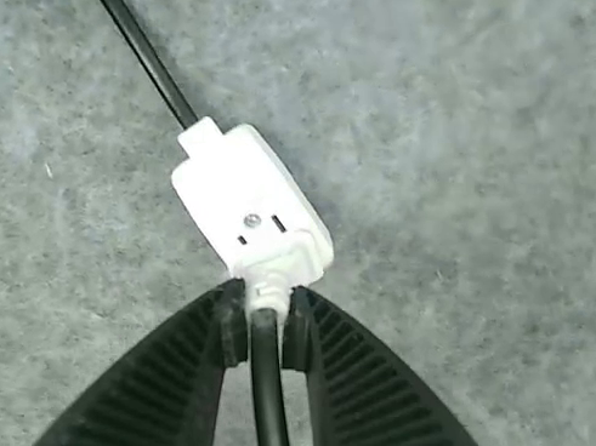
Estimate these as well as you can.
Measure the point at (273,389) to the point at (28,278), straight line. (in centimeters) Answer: 11.2cm
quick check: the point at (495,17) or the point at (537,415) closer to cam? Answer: the point at (495,17)
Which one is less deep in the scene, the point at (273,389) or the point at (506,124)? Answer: the point at (273,389)
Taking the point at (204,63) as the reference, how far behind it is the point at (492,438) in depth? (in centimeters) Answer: 7.0cm
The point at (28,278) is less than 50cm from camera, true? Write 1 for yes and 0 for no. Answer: 1
